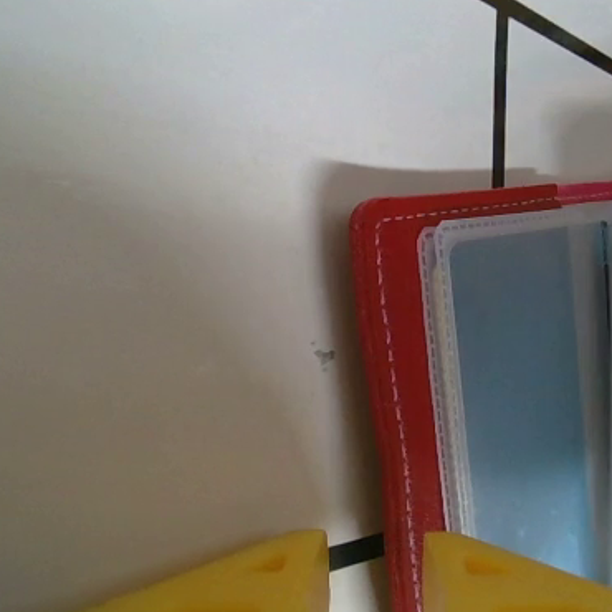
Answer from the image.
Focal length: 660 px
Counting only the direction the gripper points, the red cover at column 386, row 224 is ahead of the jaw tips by 0.9 in.
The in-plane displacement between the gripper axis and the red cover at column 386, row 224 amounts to 0.1 in right and 1.7 in up.
